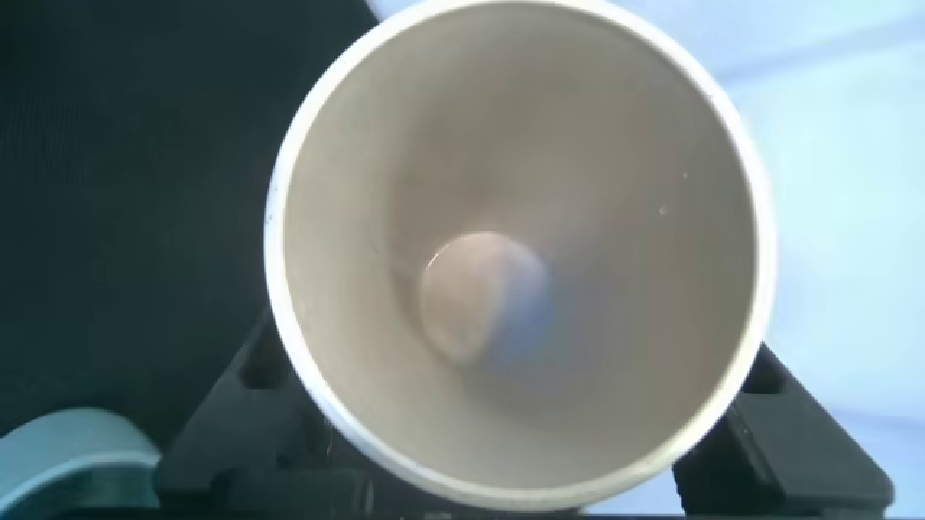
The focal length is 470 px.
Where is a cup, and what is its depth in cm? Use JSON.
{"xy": [580, 172], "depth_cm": 10.8}
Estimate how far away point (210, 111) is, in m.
0.277
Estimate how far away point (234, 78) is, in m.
0.287
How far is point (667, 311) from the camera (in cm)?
8.9
